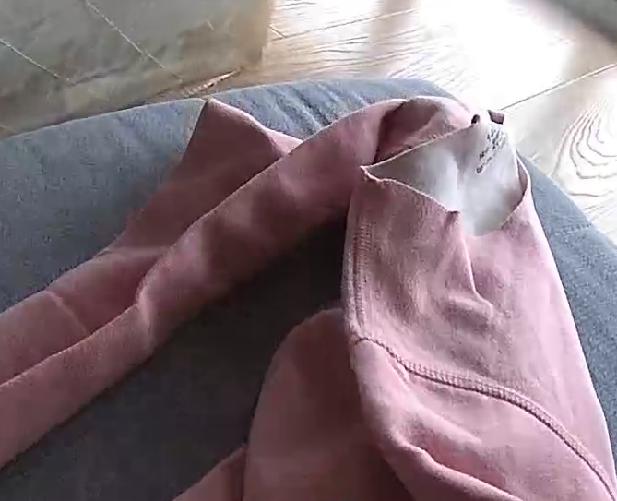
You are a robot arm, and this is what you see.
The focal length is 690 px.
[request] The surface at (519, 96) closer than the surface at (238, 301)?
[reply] no
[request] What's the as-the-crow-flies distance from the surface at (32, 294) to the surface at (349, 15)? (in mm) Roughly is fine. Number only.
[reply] 647
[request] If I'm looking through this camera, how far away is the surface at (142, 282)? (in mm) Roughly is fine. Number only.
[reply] 276
